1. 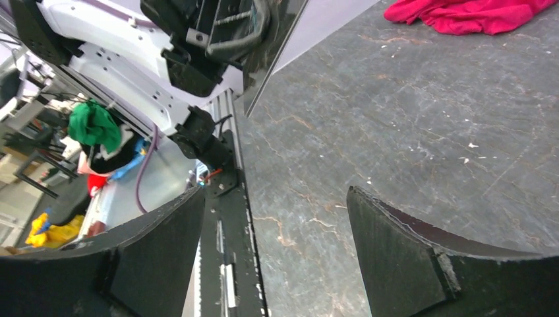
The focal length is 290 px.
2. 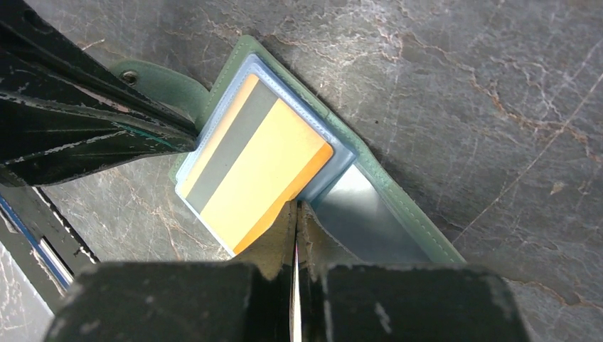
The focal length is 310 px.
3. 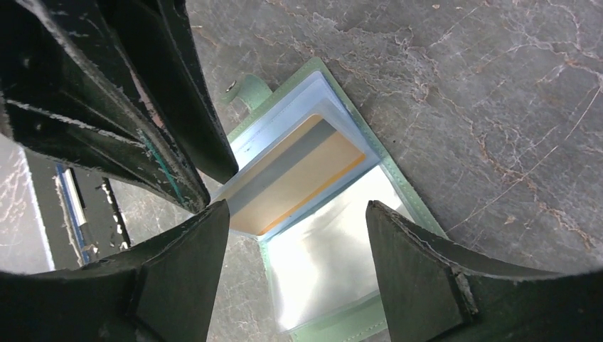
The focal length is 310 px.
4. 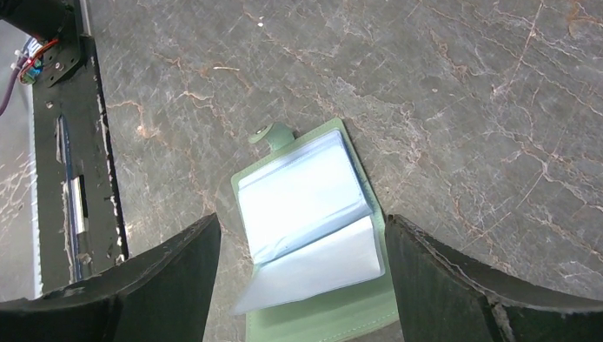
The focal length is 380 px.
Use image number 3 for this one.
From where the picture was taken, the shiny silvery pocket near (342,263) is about 167 mm away.
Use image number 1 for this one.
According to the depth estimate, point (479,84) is 426 mm from the camera.
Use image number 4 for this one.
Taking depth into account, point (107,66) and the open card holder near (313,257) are 376 mm apart.
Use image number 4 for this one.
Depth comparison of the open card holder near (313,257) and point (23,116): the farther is point (23,116).
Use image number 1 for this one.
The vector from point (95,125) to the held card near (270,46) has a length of 876 mm.
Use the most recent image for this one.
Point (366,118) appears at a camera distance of 279 mm.
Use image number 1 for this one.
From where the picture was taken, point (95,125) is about 864 mm away.
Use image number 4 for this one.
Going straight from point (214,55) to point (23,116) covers 328 mm.
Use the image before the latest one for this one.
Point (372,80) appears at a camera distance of 185 mm.
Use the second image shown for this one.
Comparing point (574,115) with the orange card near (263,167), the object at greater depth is the orange card near (263,167).
